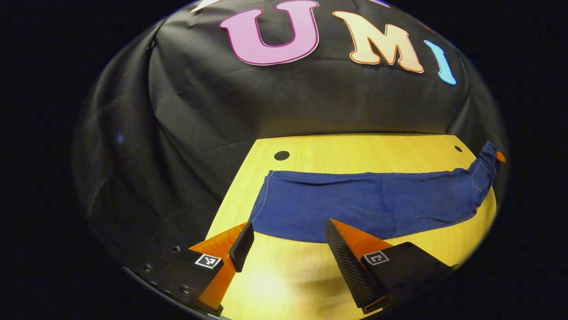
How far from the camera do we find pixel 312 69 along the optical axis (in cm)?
34.6

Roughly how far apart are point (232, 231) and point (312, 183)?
0.25 metres

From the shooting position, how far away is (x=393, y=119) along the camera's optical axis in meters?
0.42

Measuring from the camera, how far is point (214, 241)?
0.09m

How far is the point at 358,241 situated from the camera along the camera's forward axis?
0.283 ft

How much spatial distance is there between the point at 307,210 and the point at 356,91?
1.369 ft

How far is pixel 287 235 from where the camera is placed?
0.772 feet

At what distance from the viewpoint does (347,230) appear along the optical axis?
109 mm

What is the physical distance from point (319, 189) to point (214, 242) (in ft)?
0.88

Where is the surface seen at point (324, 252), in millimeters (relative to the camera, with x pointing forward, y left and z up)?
(198, -68, -179)

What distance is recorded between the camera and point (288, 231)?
243 mm

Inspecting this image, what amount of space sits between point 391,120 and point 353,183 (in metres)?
0.35

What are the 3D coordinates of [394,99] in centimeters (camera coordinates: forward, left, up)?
(36.3, -37.7, 24.0)

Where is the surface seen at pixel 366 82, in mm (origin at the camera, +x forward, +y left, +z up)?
(346, -254, 277)

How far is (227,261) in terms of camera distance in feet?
0.23

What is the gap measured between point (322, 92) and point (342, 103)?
0.08 m

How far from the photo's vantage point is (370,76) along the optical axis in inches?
12.91
